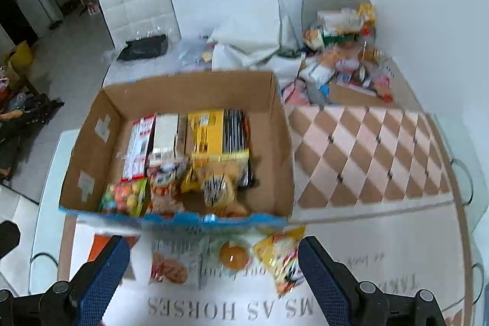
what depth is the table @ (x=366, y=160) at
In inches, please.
15.1 in
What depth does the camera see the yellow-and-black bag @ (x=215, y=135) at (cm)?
39.0 cm
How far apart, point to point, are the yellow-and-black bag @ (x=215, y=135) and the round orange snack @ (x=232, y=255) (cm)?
19.6 cm
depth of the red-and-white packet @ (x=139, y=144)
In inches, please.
16.8 in
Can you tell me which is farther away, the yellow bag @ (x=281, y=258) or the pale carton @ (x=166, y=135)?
The pale carton
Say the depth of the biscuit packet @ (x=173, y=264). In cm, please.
34.4 cm
